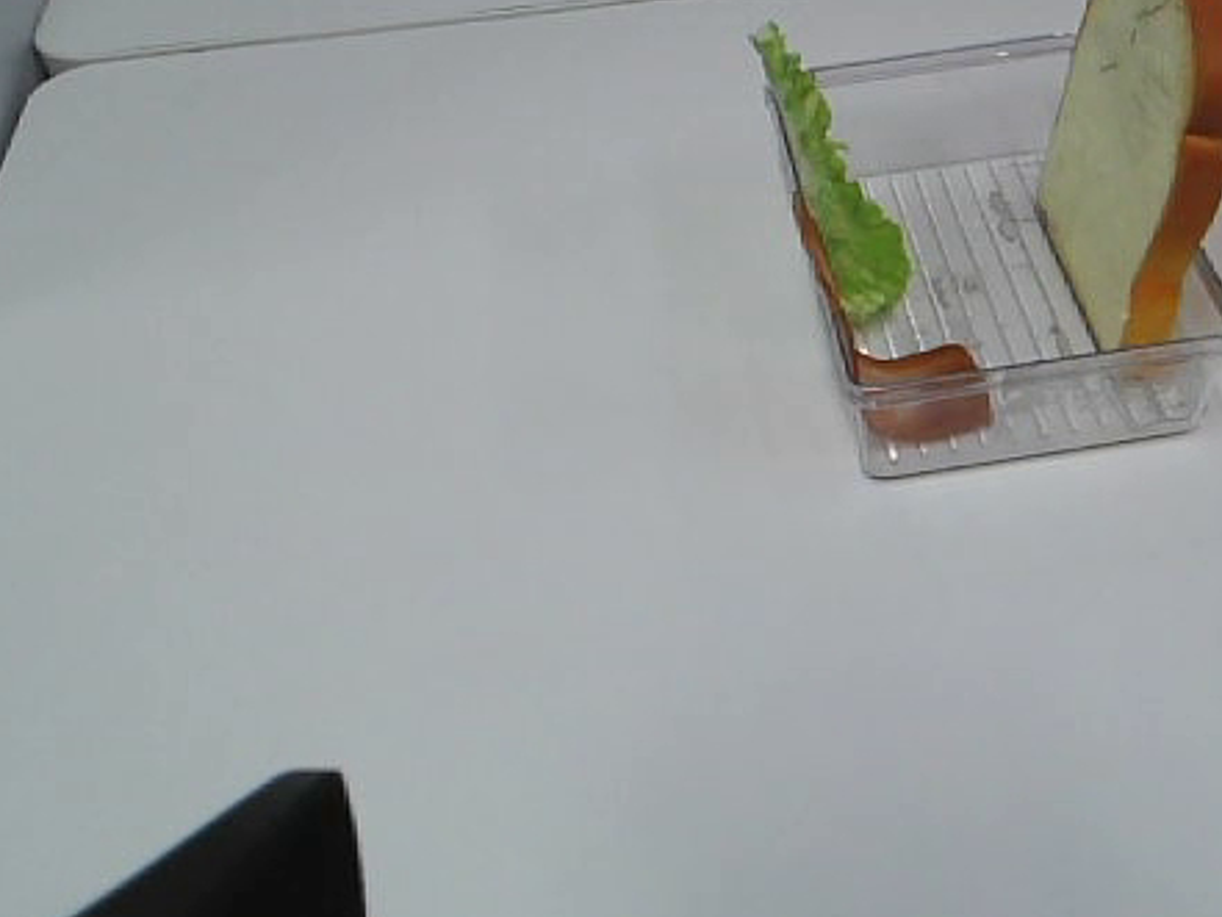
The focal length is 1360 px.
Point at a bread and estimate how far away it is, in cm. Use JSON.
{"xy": [1131, 187], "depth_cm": 47.3}
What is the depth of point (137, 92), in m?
0.654
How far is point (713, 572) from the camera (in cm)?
45.3
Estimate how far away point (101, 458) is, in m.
0.496
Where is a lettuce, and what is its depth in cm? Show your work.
Pixel: (868, 247)
Endpoints: (795, 55), (886, 307)
Size in pixels = √((886 − 795)² + (307 − 55)²) = 268 px
Real size ≈ 10.3 cm
Depth = focal length × real size / size in pixels = 1360 × 10.3 / 268 = 52.3 cm
